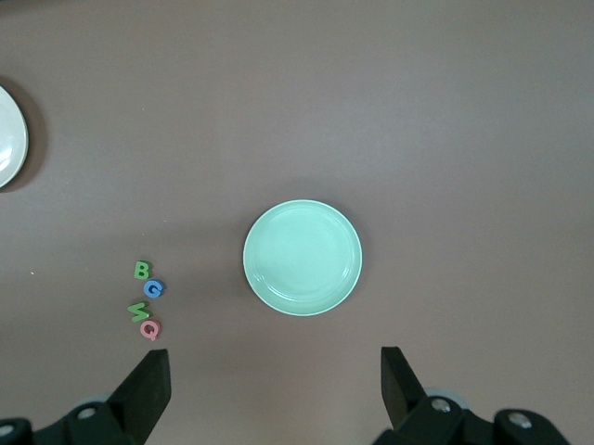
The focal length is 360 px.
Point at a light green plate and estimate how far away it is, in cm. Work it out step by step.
Location: (303, 258)
Edges: (242, 257), (362, 257)
Size in pixels = 362 - 242 = 120 px
True size ~ 20.0 cm
Depth = focal length * true size / size in pixels = 360 * 20.0 / 120 = 60.0 cm
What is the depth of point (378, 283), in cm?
62.8
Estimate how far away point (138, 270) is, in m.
0.62
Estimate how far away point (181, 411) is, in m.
0.67
